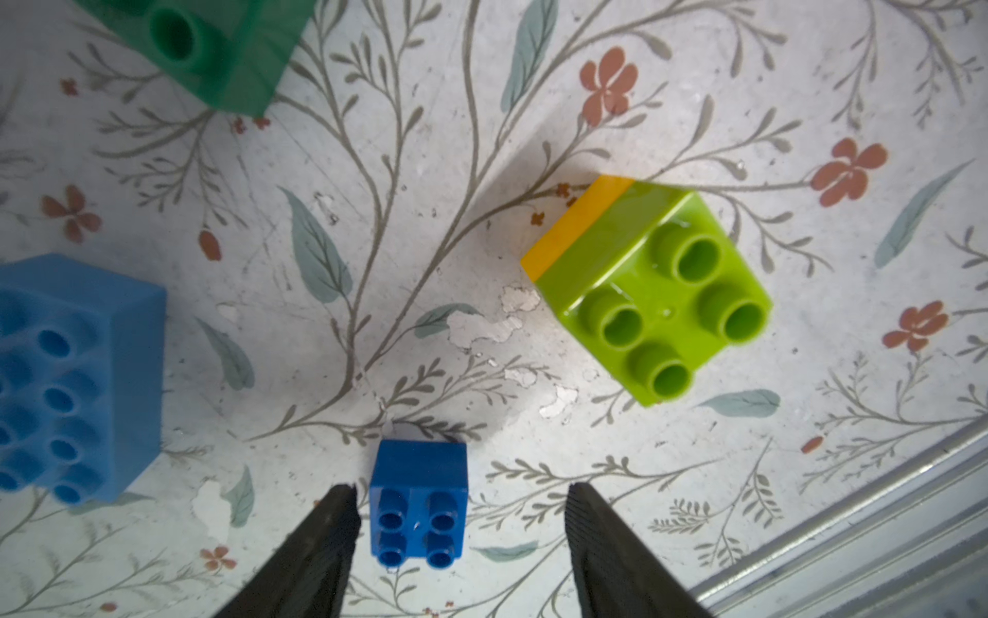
sideways alignment to the dark-blue square brick (m; positive means right): -0.016
lateral correction for the metal rail (m; count right as positive): +0.156
fingers to the metal rail forward along the gripper's pointing direction (m): 0.023
remaining TCP advance to the dark-blue square brick (m): 0.007
the dark-blue square brick vertical displacement from end effector boresight, wrist camera (m; positive means down): +0.011
